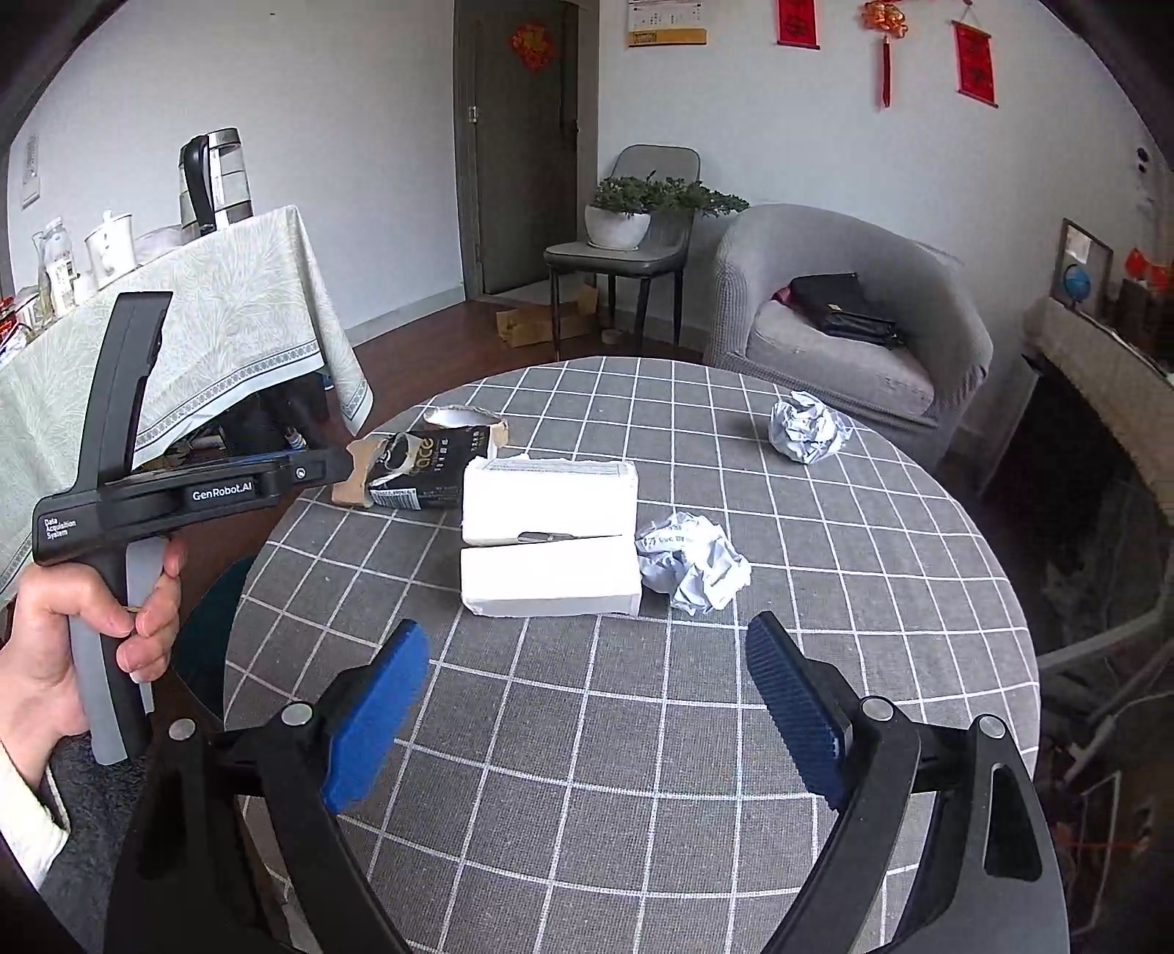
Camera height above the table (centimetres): 17.6
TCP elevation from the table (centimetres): 6.4
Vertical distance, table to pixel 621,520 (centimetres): 4.5
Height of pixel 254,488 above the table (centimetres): 8.0
